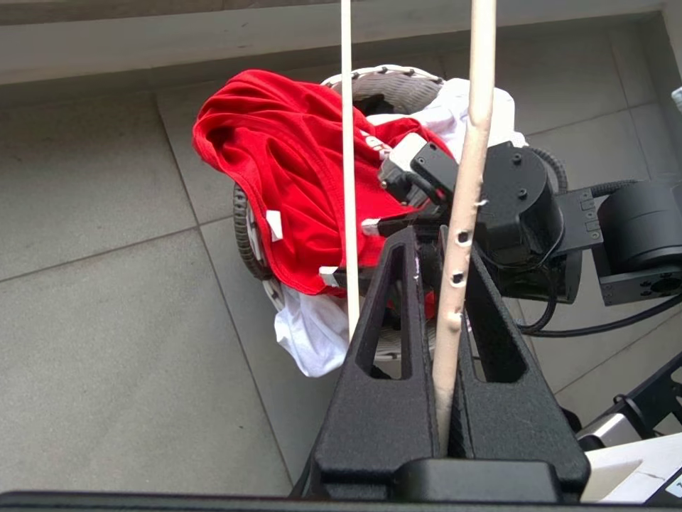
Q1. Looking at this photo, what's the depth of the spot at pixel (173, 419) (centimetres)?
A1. 77.1

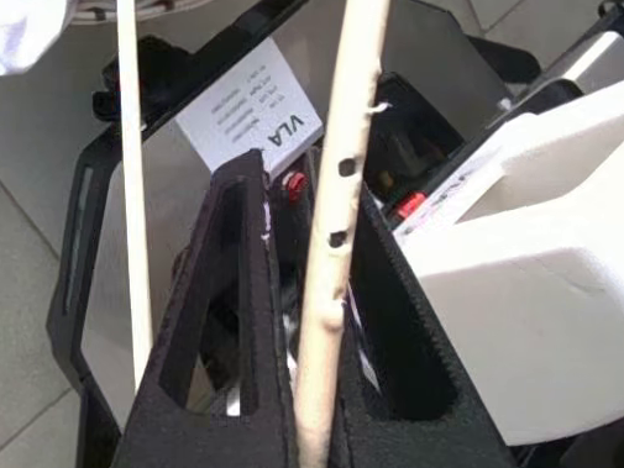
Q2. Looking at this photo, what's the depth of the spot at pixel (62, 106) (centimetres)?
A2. 78.5

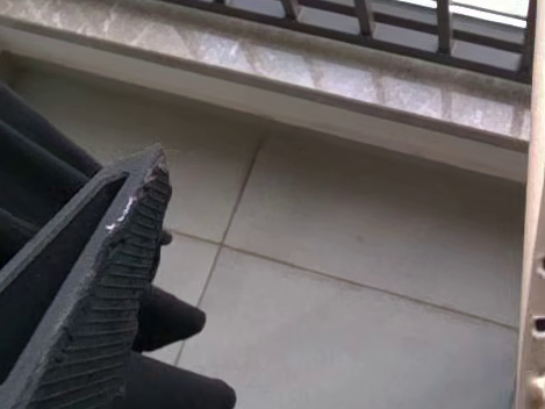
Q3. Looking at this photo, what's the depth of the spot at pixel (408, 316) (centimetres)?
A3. 134.8

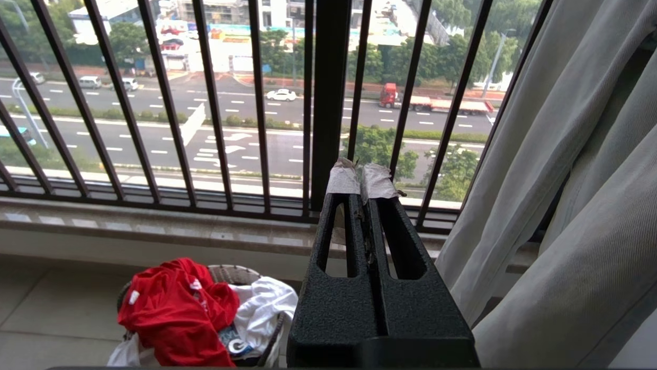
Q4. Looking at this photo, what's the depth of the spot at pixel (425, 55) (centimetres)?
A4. 83.0

